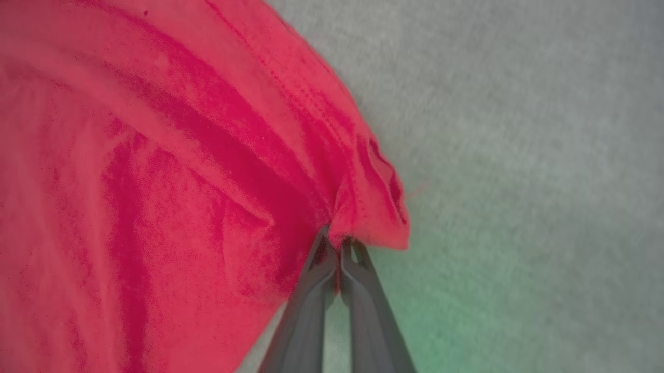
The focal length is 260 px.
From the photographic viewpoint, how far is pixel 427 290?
0.110 m

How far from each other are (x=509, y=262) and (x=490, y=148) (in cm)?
4.9

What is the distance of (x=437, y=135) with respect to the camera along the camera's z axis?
0.114 m

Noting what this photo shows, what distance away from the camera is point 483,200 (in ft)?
0.358

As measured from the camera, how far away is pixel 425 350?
109 millimetres

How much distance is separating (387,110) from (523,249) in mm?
84

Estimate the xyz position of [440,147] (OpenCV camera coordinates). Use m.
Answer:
(0.049, -0.017, 0.113)

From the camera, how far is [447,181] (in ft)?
0.368

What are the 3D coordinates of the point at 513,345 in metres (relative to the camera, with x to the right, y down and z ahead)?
(0.078, 0.068, 0.105)

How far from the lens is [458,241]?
0.110m

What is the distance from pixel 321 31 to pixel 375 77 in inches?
1.39

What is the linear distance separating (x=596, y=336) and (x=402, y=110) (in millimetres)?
127

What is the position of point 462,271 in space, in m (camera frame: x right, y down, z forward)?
(0.057, 0.037, 0.109)

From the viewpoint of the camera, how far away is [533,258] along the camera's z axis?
0.103 m

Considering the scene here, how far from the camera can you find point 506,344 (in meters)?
0.105

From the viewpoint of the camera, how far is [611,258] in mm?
93

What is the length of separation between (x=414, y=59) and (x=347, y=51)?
0.103ft

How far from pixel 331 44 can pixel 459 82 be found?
62 mm
